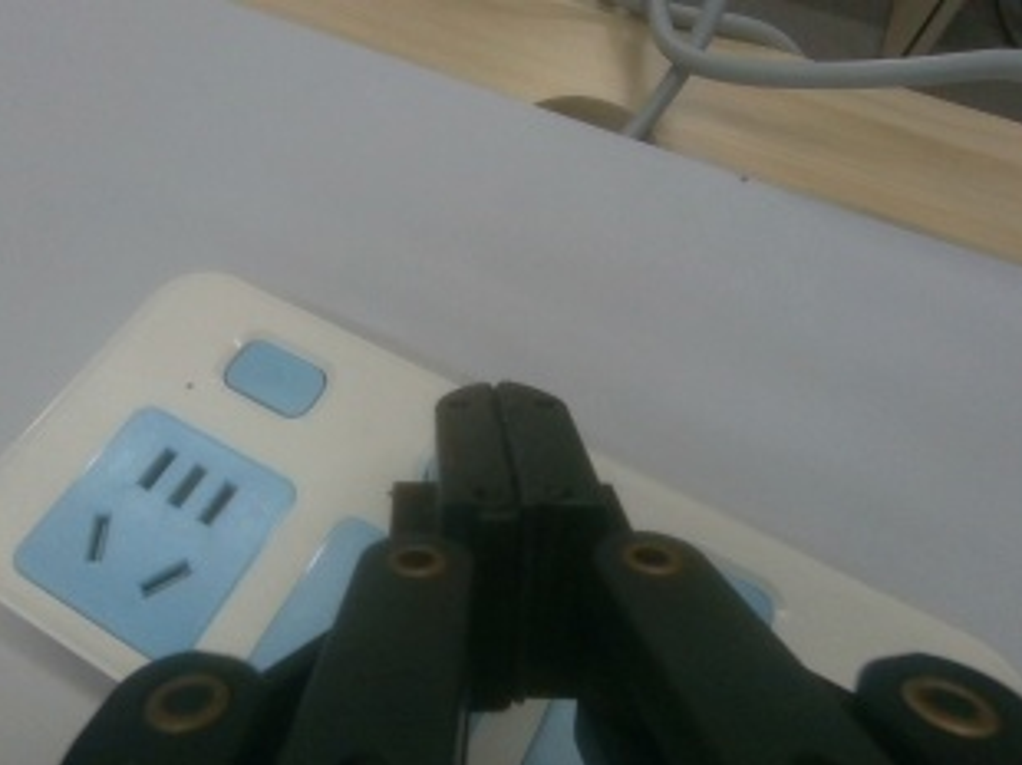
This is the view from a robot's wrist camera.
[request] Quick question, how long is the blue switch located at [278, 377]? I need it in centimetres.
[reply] 1.8 centimetres
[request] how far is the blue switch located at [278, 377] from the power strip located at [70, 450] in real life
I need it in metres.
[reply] 0.038 metres
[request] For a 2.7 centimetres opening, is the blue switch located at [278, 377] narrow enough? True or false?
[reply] true
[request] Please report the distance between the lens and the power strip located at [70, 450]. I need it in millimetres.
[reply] 123 millimetres
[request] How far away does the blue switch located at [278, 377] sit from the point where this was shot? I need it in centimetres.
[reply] 13.2 centimetres
